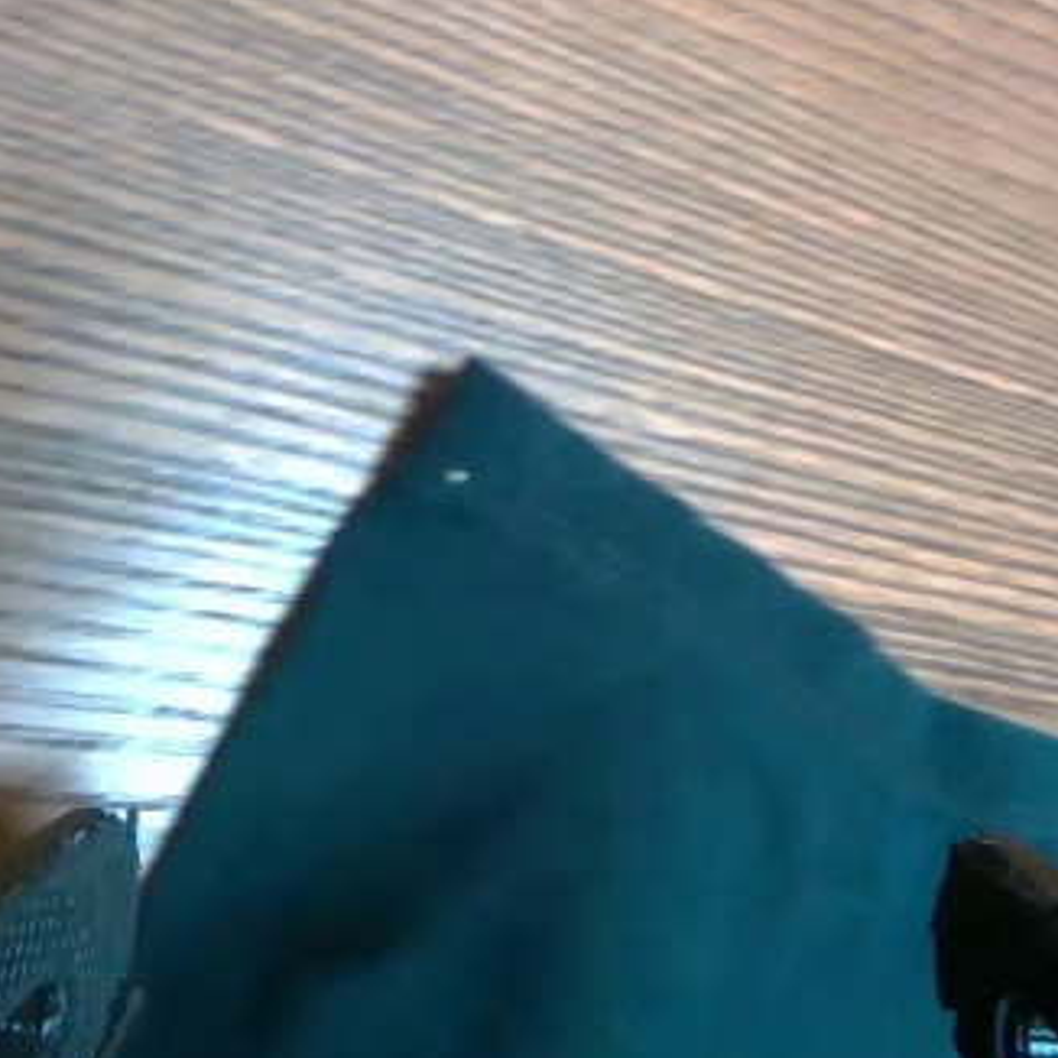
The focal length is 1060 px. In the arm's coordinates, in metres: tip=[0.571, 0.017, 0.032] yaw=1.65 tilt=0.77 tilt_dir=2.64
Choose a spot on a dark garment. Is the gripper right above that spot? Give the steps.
Dark garment: pixel (589, 796)
Where the gripper would land: (396, 819)
Gap right in the image ≈ 0.027 m
Gap up in the image ≈ 0.001 m
Image right, in the arm's axes = (cos(yaw), sin(yaw)) = (cos(1.65), sin(1.65)) = (-0.079, 0.997)
Image up, in the arm's axes = (-sin(yaw), cos(yaw)) = (-0.997, -0.079)
Move = gap right × image right + gap up × image up = 0.027 × (-0.079, 0.997) + 0.001 × (-0.997, -0.079) = (-0.003, 0.027) m
Goal = tip + move = (0.571, 0.017) + (-0.003, 0.027) = (0.568, 0.044) m
Length of the move = √((-0.003)² + 0.027²) = 0.027 m
Lined up (within 0.02 m)? 0.027 ≥ 0.02, so no
